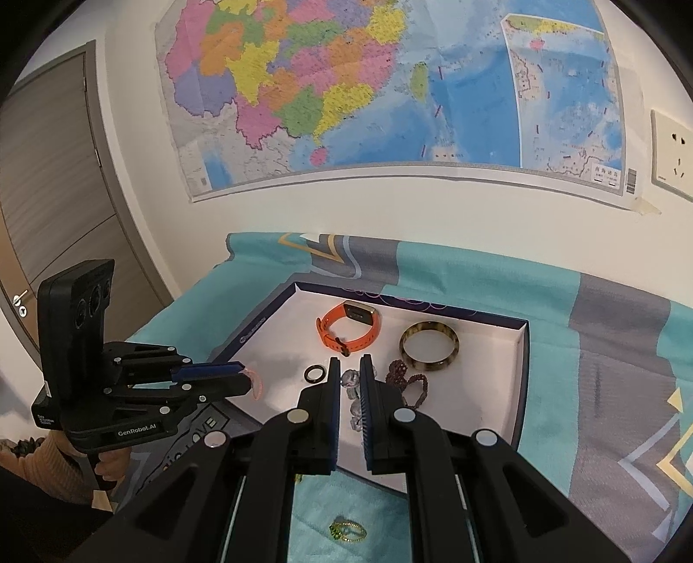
What's the depth to the map at 368,87? A rough figure will do. 25 cm
Along the viewing direction, how far away is the spot at pixel 522,263? A rough figure will do. 28 cm
Check: the spot at pixel 390,129 nearer than 20 cm to camera? Nope
Checking: how far is the spot at pixel 178,448 from my camera right now? A rough figure will do. 21 cm
Estimate how far from the lens the spot at pixel 251,121 is. A rough figure will do. 37 cm
Say the depth of the spot at pixel 351,95. A rough figure will do. 27 cm
How far does the spot at pixel 316,477 lie from the point of view of this shot? A rough figure will do. 18 cm
Need depth of the spot at pixel 540,180 from the camera. A rough figure will do. 22 cm
